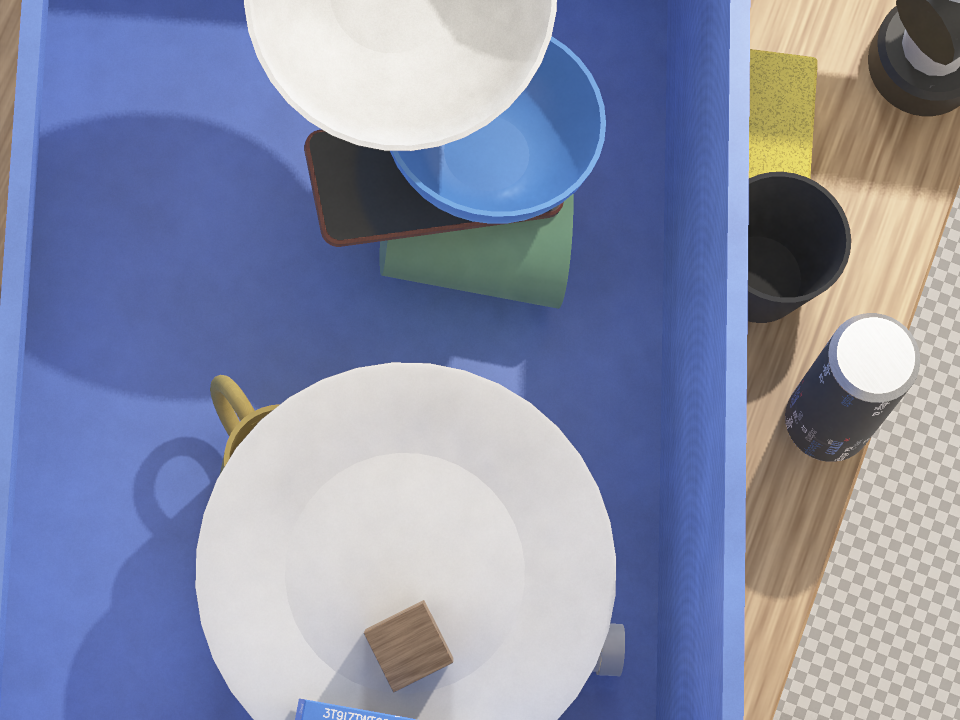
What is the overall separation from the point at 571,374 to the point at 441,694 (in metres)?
0.242

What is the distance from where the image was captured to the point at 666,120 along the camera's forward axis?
231.4 cm

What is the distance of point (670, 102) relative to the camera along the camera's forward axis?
230.3cm

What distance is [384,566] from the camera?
212.0 cm

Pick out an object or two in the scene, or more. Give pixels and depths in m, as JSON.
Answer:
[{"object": "can", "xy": [852, 387], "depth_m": 2.143}, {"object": "cup", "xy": [792, 243], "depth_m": 2.293}]

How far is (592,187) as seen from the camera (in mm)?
2299

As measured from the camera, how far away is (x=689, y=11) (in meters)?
2.251

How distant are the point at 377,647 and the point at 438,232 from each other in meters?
0.254

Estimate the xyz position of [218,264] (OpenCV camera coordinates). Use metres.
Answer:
(-0.155, -0.057, 2.256)

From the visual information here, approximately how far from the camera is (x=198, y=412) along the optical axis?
7.309ft

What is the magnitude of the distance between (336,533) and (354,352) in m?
0.166

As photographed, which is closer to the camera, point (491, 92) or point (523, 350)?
point (491, 92)

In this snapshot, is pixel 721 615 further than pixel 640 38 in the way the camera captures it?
No

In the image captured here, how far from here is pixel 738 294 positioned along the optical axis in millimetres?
2058

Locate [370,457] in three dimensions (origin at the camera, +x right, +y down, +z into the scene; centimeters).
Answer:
(-6.1, 5.4, 212.3)

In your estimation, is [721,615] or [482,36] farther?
[482,36]

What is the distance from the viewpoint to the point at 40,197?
225.5cm

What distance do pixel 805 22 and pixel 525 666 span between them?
479 millimetres
